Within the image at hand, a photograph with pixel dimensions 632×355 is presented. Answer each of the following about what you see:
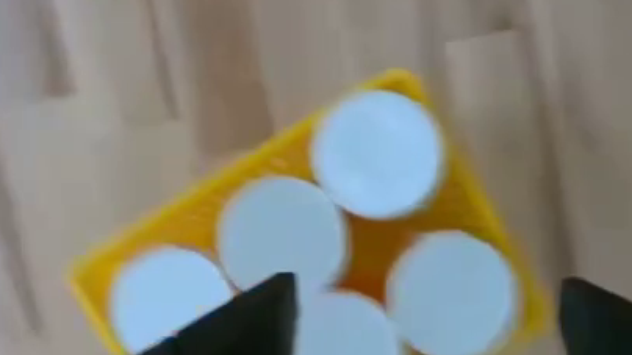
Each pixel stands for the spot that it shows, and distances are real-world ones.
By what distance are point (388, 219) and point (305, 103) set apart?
0.09 metres

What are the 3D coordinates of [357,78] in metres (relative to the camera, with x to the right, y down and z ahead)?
(0.021, -0.047, 0.248)

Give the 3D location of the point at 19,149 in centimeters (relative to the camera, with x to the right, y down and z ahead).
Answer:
(-14.5, -1.3, 27.6)

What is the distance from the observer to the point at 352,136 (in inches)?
7.03

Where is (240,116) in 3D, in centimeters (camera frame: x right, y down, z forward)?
(-3.6, -2.9, 25.7)

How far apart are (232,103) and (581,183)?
173 millimetres

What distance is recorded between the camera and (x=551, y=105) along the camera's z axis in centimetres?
23.2

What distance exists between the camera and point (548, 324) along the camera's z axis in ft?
0.76

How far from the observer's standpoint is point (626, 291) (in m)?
0.22

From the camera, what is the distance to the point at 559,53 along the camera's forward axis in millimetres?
231

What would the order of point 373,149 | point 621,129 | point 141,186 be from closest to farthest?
1. point 373,149
2. point 621,129
3. point 141,186

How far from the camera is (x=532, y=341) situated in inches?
9.12

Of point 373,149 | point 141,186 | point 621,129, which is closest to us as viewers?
point 373,149

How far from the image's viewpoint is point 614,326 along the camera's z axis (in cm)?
7.7

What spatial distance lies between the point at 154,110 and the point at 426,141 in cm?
14.9

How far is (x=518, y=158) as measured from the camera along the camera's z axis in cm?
23.4

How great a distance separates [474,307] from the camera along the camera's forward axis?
169mm

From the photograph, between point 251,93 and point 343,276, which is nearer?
point 343,276

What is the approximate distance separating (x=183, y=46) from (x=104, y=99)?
4.8 centimetres

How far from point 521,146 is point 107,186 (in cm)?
20.5

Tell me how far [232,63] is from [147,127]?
0.172ft

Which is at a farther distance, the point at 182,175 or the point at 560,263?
the point at 182,175
